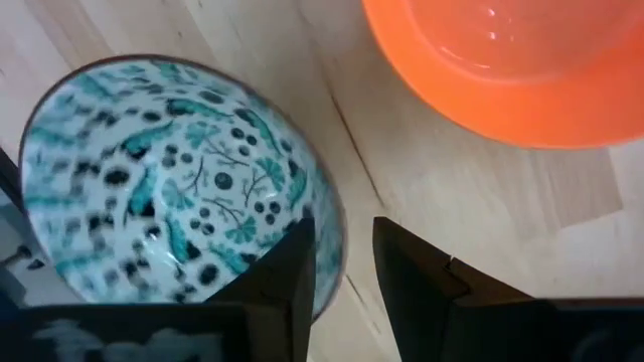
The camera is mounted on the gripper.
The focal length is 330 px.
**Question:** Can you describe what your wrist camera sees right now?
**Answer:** I see a light wooden surface with a white dish patterned in teal and dark blue on the left and part of a glossy orange bowl at the upper right. My dark gripper fingers reach in from the bottom of the view.

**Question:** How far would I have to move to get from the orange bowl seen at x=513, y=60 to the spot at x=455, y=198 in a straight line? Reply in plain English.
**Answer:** Measured point to point, the orange bowl seen at x=513, y=60 and the spot at x=455, y=198 are 0.058 m apart.

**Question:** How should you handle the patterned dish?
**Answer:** I should grip it gently by the rim and keep it steady, since it may be breakable.

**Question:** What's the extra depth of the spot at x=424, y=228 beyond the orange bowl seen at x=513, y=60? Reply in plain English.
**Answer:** Subtracting the depth of the orange bowl seen at x=513, y=60 from that of the spot at x=424, y=228 gives 0.031 m.

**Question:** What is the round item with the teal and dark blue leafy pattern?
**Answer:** It looks like a plate or shallow dish with a teal and dark blue plant design on white.

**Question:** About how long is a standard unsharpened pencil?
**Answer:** A standard unsharpened pencil is about 19 centimeters long, or roughly 7.5 inches.

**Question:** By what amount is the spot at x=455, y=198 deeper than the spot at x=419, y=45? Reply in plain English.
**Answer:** The extra depth of the spot at x=455, y=198 over the spot at x=419, y=45 is 0.022 m.

